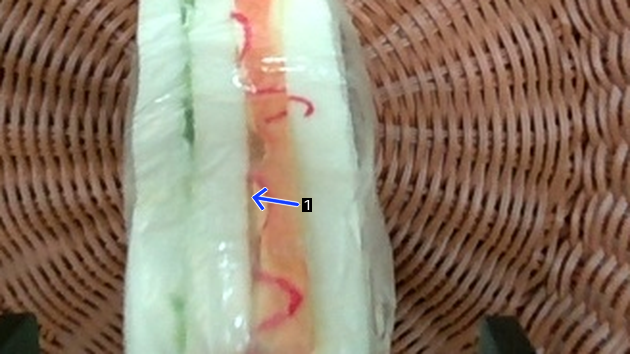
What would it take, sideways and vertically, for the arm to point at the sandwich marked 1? Shift it 0.1cm to the left and 3.2cm up.
